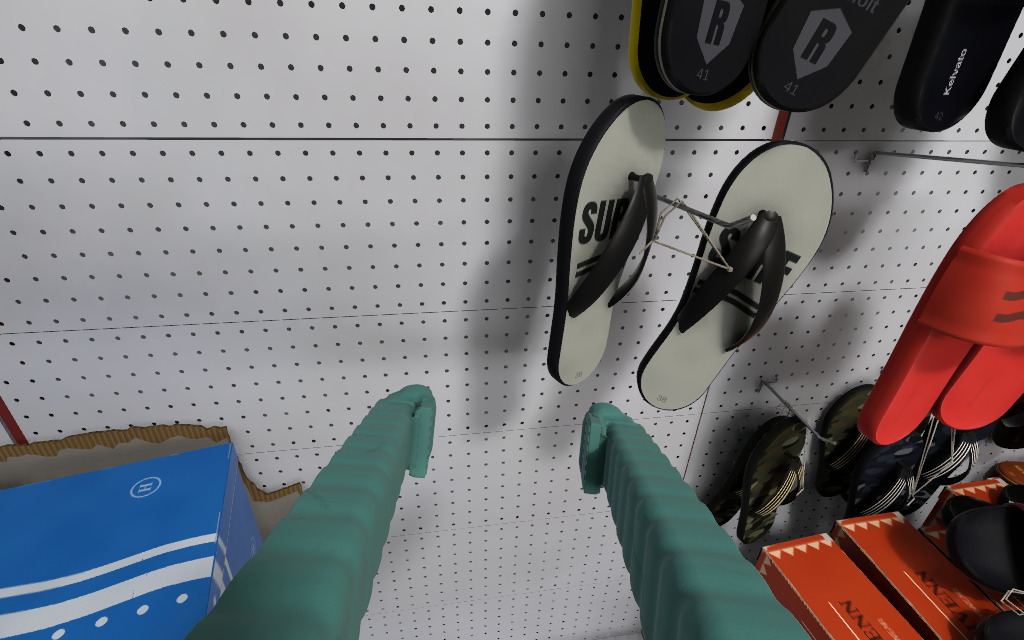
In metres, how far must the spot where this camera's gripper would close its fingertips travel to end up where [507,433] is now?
0.433

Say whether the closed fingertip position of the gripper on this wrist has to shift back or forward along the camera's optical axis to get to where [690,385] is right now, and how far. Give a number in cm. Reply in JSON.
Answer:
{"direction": "forward", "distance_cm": 17.4}

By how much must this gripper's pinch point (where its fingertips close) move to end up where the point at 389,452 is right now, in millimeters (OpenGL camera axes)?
(-44, 19, 108)

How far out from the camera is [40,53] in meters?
0.422

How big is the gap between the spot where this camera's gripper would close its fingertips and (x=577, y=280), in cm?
16.4

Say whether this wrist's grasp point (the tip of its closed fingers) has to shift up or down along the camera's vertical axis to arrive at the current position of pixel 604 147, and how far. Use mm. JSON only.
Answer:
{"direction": "up", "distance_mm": 195}

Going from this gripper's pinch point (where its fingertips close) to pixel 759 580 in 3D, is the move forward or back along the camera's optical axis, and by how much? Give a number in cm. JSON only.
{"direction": "back", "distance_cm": 18.3}

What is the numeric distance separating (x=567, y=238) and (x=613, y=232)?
0.050 meters

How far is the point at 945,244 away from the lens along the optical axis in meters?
0.676

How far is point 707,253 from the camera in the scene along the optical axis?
1.371 feet

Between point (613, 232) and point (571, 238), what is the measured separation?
0.159 feet

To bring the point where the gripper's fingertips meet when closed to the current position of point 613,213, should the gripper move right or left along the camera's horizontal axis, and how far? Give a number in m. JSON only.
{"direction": "right", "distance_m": 0.085}

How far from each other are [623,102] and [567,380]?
24.2 centimetres

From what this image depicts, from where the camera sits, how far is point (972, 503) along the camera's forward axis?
72.4 centimetres

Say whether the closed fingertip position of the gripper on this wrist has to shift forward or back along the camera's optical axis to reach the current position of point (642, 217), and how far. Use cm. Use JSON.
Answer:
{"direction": "forward", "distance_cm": 8.5}

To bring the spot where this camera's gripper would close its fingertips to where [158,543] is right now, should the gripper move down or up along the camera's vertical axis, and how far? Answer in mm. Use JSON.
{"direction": "down", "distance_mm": 141}

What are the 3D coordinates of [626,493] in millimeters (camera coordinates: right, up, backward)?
(44, -66, -189)

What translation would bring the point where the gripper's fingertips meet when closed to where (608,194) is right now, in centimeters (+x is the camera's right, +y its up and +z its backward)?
(7.8, 16.7, -9.2)

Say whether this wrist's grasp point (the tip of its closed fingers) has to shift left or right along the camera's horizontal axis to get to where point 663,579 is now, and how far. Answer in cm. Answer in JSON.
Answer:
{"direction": "right", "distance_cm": 3.9}

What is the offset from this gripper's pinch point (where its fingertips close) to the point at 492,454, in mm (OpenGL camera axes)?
(-26, -130, -438)
